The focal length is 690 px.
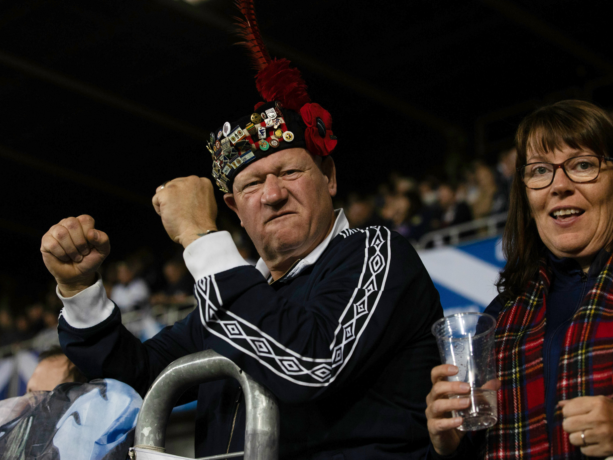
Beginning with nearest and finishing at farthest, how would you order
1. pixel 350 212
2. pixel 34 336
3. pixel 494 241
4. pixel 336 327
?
pixel 336 327 → pixel 494 241 → pixel 350 212 → pixel 34 336

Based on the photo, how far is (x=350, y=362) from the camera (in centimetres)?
134

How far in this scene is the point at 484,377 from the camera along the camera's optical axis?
46.8 inches

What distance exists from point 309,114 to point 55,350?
1.35m

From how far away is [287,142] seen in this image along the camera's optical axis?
1838mm

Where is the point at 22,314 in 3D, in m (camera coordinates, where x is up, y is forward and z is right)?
(-1.54, 12.59, -5.17)

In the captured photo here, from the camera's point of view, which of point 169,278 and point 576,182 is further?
point 169,278

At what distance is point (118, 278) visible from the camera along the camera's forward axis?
10084 mm

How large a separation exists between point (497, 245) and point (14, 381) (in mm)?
6338

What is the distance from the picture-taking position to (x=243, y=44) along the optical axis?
1.97 meters

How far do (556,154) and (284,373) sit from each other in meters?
0.75

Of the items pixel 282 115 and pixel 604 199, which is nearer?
pixel 604 199

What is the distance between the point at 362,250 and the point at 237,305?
363mm

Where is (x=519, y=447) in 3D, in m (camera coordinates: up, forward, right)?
(-0.42, 1.34, 0.41)

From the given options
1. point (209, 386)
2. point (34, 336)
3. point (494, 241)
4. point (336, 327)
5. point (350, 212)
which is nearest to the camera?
point (336, 327)

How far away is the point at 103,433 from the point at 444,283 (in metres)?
4.65

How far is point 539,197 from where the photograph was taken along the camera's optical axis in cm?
151

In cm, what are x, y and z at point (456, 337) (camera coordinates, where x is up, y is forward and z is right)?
(-19, 123, 26)

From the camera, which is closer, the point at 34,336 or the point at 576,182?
the point at 576,182

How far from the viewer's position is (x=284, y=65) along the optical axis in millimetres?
1944

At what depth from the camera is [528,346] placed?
1410 mm

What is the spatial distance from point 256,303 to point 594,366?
0.62 meters

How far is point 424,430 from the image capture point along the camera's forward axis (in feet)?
4.83
